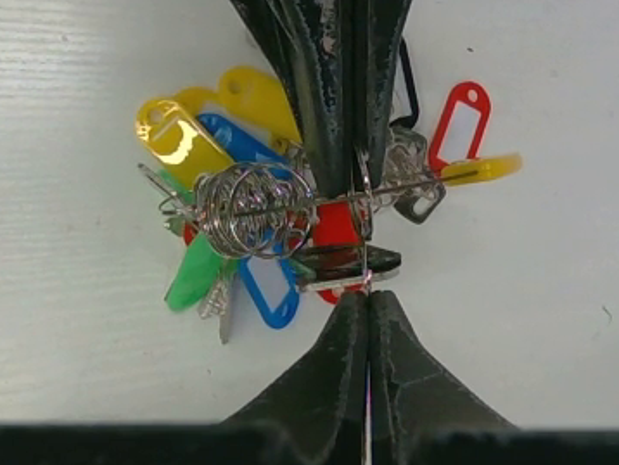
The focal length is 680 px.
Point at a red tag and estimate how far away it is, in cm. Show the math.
Location: (465, 116)
Edges: (439, 121), (482, 136)
Size in pixels = √((482 − 439)² + (136 − 121)²) = 46 px
Real size ≈ 2.2 cm
Depth = focal length × real size / size in pixels = 680 × 2.2 / 46 = 32.5 cm
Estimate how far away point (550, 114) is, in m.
0.33
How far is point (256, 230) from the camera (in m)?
0.17
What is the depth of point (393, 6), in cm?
12.3
